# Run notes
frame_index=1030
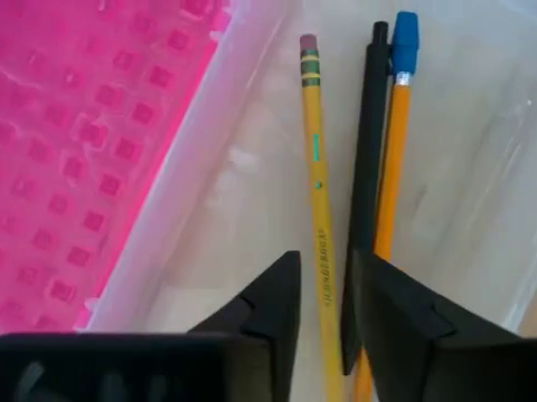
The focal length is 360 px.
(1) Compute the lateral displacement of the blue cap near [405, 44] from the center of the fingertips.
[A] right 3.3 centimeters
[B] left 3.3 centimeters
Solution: A
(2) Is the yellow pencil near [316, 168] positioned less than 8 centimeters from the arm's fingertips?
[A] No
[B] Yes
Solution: B
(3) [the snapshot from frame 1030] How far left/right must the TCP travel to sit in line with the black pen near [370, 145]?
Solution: Right 2.0 centimeters.
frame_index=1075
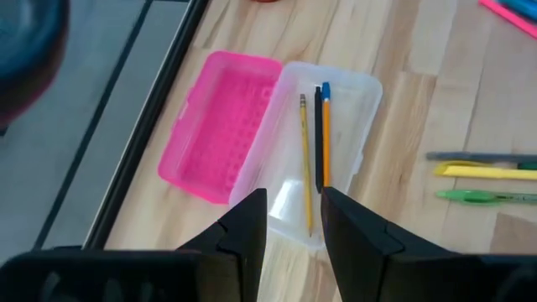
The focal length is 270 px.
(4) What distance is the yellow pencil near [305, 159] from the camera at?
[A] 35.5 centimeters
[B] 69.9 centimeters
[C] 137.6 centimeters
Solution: A
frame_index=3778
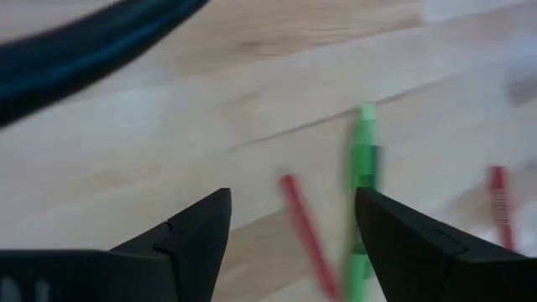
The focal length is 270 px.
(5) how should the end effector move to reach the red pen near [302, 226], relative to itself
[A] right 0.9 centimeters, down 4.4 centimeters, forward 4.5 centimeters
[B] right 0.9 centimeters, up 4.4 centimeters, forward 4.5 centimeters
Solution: A
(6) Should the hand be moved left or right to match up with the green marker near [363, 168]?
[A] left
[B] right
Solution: B
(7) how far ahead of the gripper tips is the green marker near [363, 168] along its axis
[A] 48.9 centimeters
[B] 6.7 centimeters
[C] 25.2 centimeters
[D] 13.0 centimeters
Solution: B
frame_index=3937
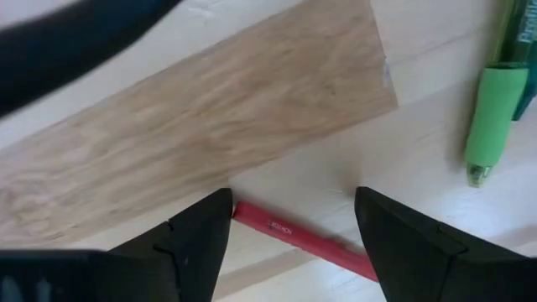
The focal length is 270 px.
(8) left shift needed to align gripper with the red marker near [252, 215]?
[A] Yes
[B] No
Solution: A
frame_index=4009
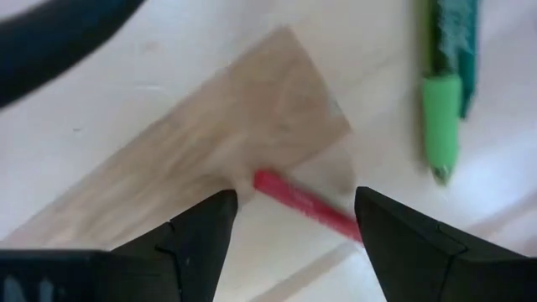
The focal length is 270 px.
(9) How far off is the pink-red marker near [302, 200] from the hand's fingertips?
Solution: 0.6 centimeters.
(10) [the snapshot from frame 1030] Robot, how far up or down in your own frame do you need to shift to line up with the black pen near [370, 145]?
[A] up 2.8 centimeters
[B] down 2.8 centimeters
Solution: A
